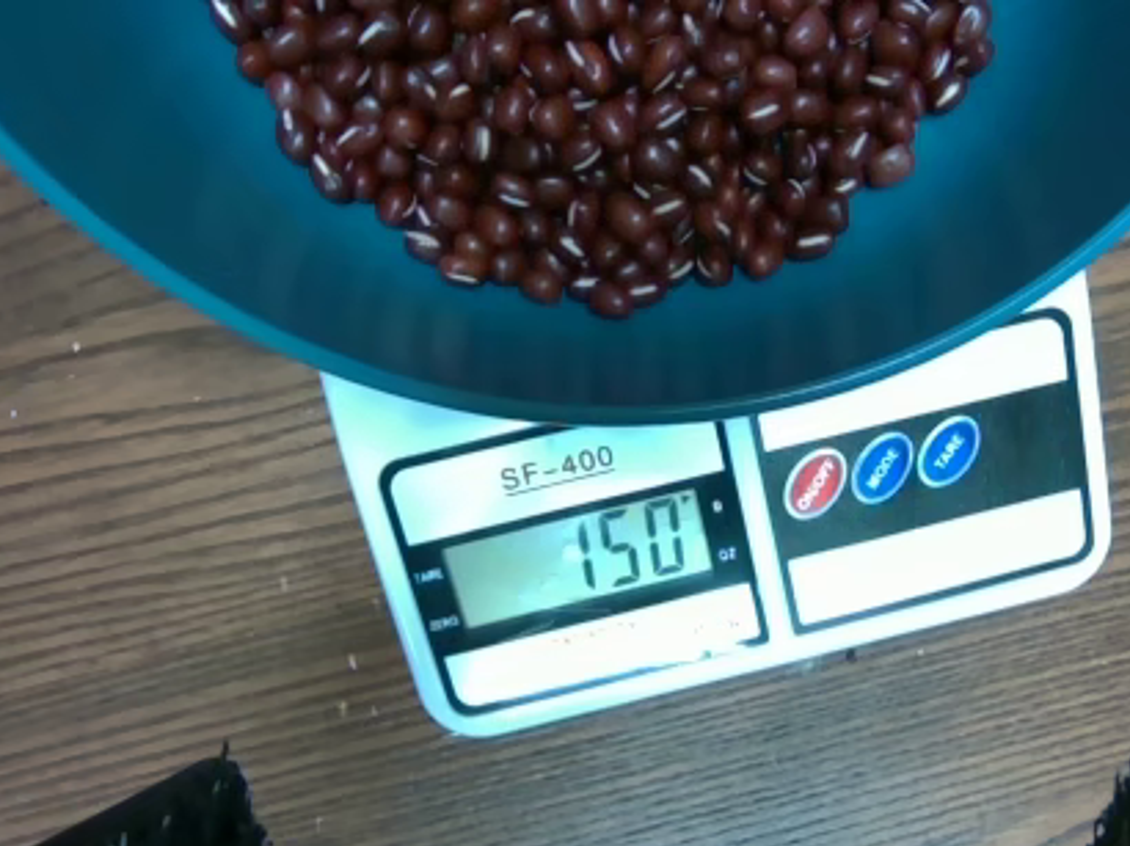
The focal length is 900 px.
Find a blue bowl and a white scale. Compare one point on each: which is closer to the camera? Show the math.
Blue bowl: at (97, 84), depth: about 10.9 cm
White scale: at (624, 563), depth: about 18.4 cm
Depths: 10.9 < 18.4
Closer: blue bowl
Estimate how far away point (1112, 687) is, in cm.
21.5
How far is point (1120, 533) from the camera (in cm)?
21.1
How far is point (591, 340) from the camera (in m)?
0.137
